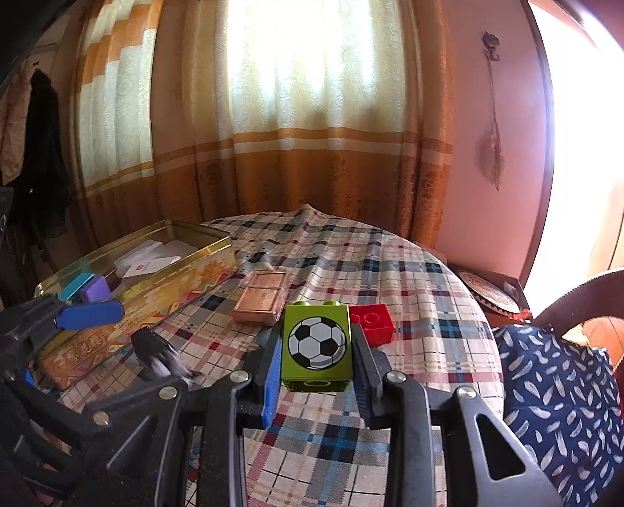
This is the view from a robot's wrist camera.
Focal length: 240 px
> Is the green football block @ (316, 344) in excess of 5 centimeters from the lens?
yep
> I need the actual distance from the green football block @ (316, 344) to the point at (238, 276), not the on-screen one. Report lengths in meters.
0.212
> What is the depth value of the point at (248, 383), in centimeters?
7.2
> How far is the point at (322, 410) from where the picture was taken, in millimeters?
132
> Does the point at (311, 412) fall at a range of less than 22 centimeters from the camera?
yep
